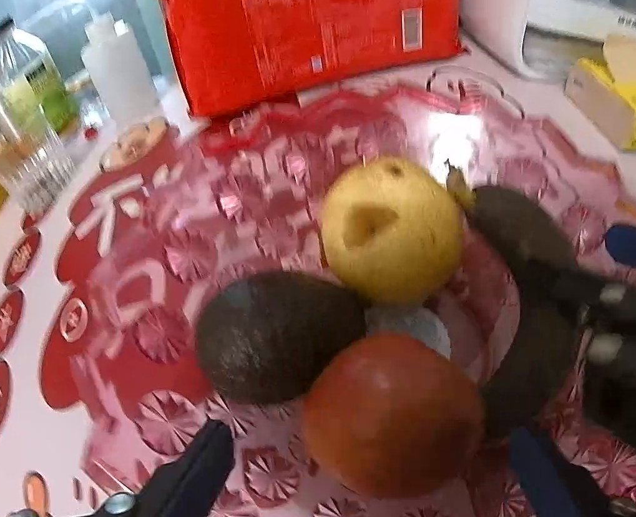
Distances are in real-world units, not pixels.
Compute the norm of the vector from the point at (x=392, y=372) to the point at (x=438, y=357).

1.9 centimetres

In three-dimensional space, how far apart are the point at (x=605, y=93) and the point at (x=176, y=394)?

40.4 centimetres

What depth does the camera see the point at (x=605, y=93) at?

25.9 centimetres

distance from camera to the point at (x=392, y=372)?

12.1 centimetres

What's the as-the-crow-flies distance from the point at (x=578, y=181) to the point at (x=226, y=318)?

18.9 centimetres

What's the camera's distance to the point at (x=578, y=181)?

17.2 centimetres

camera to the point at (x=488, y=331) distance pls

18.6 centimetres

